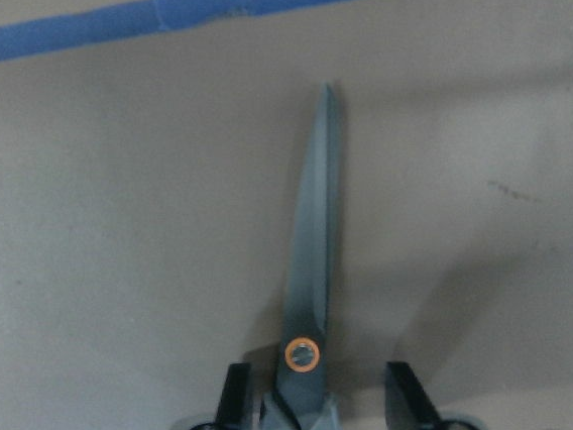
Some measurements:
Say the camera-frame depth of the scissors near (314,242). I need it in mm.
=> 145 millimeters
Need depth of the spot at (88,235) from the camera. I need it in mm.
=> 149 millimeters
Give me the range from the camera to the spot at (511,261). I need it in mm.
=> 149 millimeters
